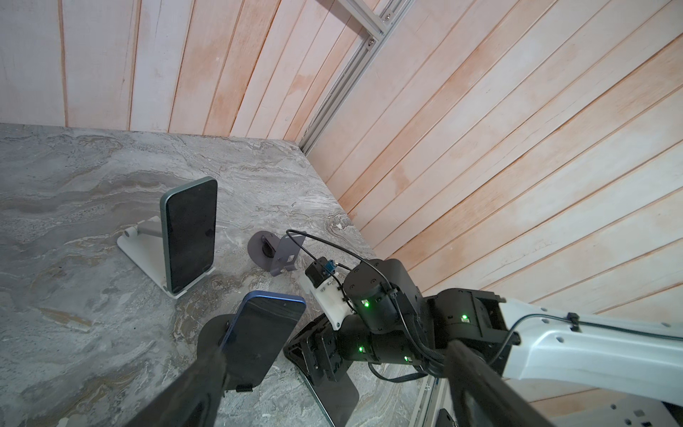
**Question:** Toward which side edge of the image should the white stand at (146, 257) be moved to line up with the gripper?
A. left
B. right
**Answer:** B. right

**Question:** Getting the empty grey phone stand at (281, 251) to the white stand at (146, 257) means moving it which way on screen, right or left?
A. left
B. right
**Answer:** A. left

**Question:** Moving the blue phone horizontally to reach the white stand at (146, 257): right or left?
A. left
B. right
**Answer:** A. left

